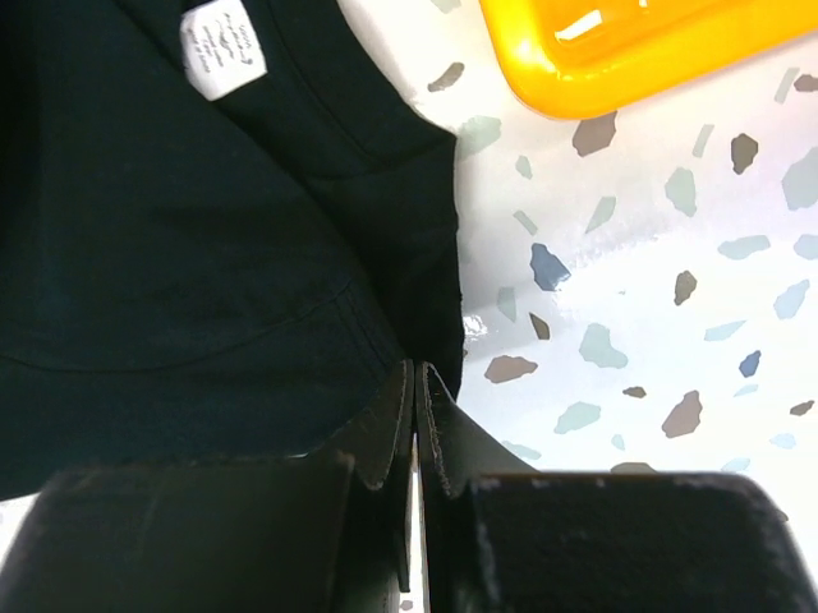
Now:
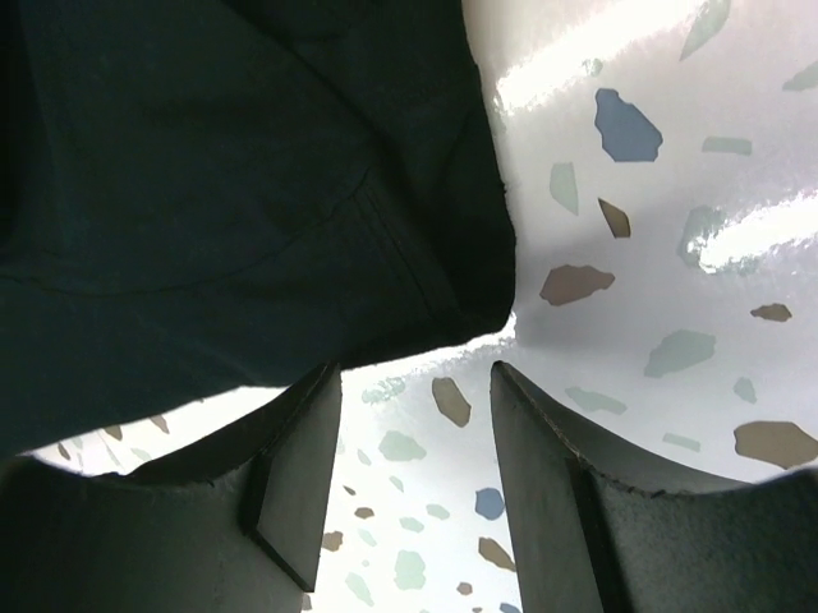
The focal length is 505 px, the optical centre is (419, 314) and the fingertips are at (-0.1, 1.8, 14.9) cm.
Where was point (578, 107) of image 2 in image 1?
[520, 253]
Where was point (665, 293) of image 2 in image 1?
[570, 377]
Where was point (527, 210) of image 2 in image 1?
[480, 316]
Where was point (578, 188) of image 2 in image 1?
[516, 304]
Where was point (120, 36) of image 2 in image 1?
[149, 153]
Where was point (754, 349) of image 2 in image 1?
[624, 415]
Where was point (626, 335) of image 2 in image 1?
[543, 404]
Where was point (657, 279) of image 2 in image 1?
[565, 367]
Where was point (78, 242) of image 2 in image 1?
[51, 316]
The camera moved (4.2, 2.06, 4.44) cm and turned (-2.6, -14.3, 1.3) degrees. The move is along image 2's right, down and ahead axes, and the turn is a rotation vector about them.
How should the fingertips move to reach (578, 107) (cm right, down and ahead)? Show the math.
In image 1: (520, 253)
Lens distortion: small
Without the rotation = (520, 253) rotated by (2.6, 14.3, -1.3) degrees = (660, 219)
Shift in y = 219 − 107 = 112 px
Pixels from centre = 219 − 314 = -95 px
Depth = (focal length × move down − pixels from centre × move ahead) ÷ shift = (505 × 2.06 − (-95) × 4.44) ÷ 112 = (1040.3 − (-421.8)) ÷ 112 = 1462.1 ÷ 112 = 13.1 cm
Right of the camera = (x − centre x) × depth ÷ focal length = (578 − 419) × 13.1 ÷ 505 = 4.1 cm
Down from the camera = (y − centre y) × depth ÷ focal length = (107 − 314) × 13.1 ÷ 505 = -5.4 cm
Offset = (right, down, depth) − fingertips = (4.1, -5.4, 13.1) − (-0.1, 1.8, 14.9) = (4.2, -7.2, -1.8) cm
If I closed now, would that point be between the fingertips? no
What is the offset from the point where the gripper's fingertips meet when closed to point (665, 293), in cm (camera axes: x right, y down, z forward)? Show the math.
In image 1: (570, 377)
Lens distortion: small
Without the rotation = (570, 377) rotated by (2.6, 14.3, -1.3) degrees = (722, 354)
Shift in y = 354 − 293 = 61 px
Pixels from centre = 354 − 314 = 40 px
Depth = (focal length × move down − pixels from centre × move ahead) ÷ shift = (505 × 2.06 − 40 × 4.44) ÷ 61 = (1040.3 − 177.6) ÷ 61 = 862.7 ÷ 61 = 14.1 cm
Right of the camera = (x − centre x) × depth ÷ focal length = (665 − 419) × 14.1 ÷ 505 = 6.9 cm
Down from the camera = (y − centre y) × depth ÷ focal length = (293 − 314) × 14.1 ÷ 505 = -0.6 cm
Offset = (right, down, depth) − fingertips = (6.9, -0.6, 14.1) − (-0.1, 1.8, 14.9) = (7.0, -2.4, -0.8) cm
If I closed now, would that point be between the fingertips? no
